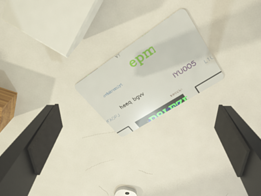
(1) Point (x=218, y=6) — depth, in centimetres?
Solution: 12.9 cm
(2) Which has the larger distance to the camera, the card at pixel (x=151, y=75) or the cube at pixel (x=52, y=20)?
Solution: the card
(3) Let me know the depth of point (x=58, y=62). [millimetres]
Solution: 148 mm
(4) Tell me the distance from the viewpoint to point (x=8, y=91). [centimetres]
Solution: 15.7 cm
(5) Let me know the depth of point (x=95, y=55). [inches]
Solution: 5.7 in
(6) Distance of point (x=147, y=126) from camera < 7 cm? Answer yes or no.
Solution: no
